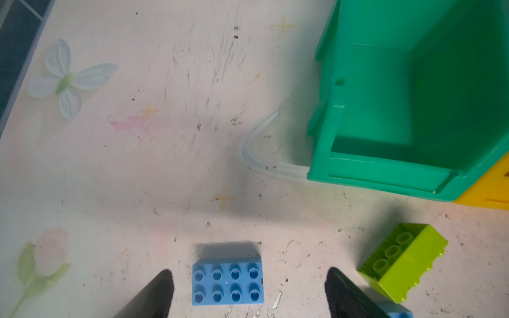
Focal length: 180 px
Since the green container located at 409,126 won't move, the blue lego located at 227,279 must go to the right in the image to meet it.
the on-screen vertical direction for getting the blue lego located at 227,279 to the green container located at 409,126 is up
